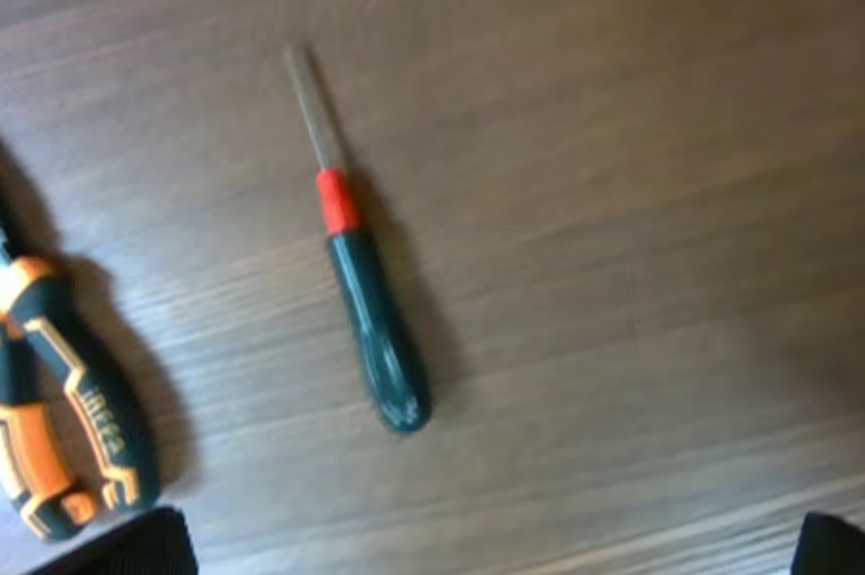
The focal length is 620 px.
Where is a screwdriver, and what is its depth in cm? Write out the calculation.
Pixel: (392, 365)
Opposite edges: (285, 49), (413, 431)
Span in the image = √((413 − 285)² + (431 − 49)²) = 403 px
Physical span ≈ 14.9 cm
Distance = focal length × physical span ÷ span in the image = 620 × 14.9 ÷ 403 = 22.9 cm
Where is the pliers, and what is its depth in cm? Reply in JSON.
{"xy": [22, 324], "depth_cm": 22.6}
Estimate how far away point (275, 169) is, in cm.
23.5
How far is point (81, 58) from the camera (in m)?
0.24
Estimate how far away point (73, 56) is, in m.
0.24
